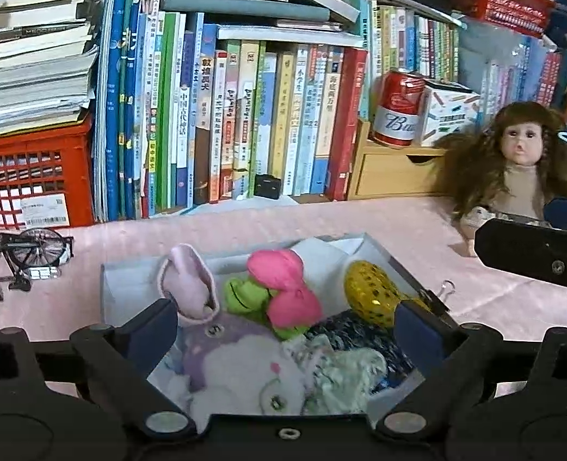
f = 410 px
From the camera, how far is the spot at pixel (69,161) in cm?
Answer: about 40.5 centimeters
How far away does the spot at pixel (198,56) sit from the point where this was shot in cm?
Answer: about 44.6 centimeters
Is it the spot at pixel (191,404) or the spot at pixel (56,169) that's farther from the camera?
Answer: the spot at pixel (56,169)
Can you tell me which is farther away, the spot at pixel (315,333) or the spot at pixel (13,169)?
Answer: the spot at pixel (13,169)
In this picture, how far from the camera is the spot at pixel (75,8) in cm?
Answer: about 35.4 centimeters
